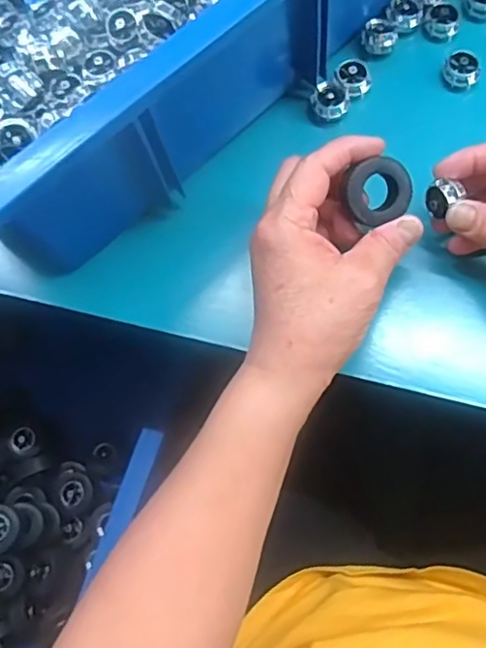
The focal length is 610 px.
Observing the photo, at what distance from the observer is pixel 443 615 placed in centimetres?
39.4

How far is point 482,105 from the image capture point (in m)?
0.408

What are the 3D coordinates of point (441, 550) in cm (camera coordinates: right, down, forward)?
(17.8, 20.1, 52.4)

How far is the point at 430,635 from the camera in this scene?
384 millimetres

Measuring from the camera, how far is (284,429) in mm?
301

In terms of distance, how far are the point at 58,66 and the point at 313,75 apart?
0.161 m

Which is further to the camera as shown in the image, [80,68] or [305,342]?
[80,68]

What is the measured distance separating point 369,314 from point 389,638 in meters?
0.228

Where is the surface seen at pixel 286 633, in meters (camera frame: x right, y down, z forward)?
(0.032, 0.207, 0.412)

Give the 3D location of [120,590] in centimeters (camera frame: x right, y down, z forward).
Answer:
(-5.4, 12.4, 29.7)

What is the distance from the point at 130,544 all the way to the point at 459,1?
16.31 inches

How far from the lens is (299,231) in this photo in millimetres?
300

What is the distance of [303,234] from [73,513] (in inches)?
15.07

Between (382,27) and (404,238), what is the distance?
18.0cm

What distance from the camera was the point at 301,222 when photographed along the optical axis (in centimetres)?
30.1

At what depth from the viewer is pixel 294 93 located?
409 millimetres

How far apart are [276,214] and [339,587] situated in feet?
0.913

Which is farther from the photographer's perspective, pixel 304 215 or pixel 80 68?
pixel 80 68

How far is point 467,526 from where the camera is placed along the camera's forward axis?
1.710 feet

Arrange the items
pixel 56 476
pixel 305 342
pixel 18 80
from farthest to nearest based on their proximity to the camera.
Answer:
pixel 56 476 > pixel 18 80 > pixel 305 342

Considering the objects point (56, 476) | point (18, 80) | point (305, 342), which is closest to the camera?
point (305, 342)

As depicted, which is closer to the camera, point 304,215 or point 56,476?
point 304,215

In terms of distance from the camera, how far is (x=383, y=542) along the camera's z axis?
53.2 cm
